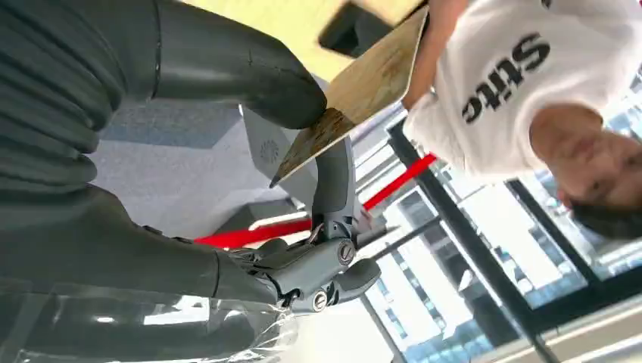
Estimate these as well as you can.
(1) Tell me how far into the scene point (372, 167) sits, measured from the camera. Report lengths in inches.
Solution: 152.6 inches from the camera.
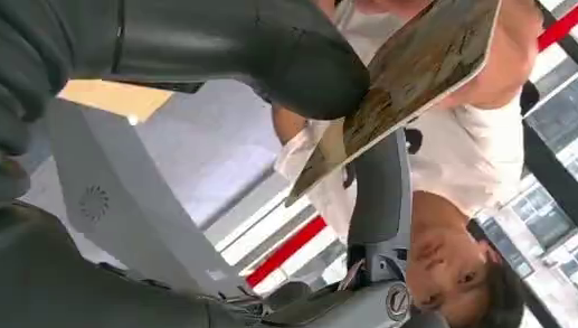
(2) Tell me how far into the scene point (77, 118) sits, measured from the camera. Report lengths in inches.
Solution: 54.6 inches from the camera.
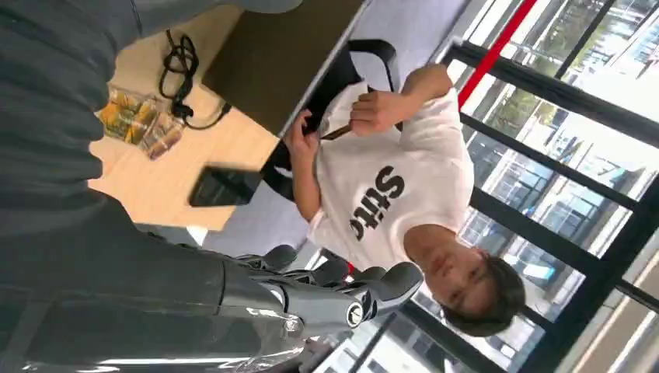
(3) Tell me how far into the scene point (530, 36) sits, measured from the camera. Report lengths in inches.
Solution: 128.6 inches from the camera.
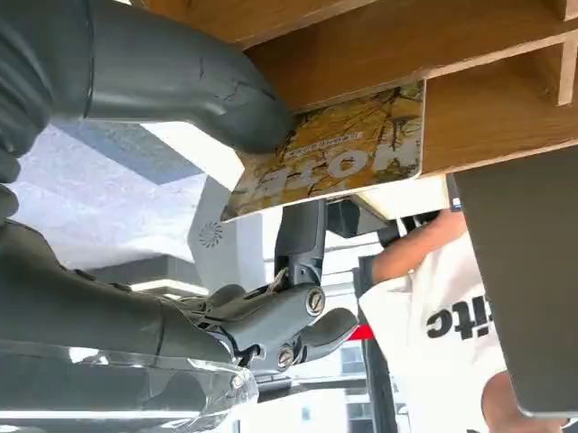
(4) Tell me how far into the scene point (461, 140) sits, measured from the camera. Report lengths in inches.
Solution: 4.9 inches from the camera.
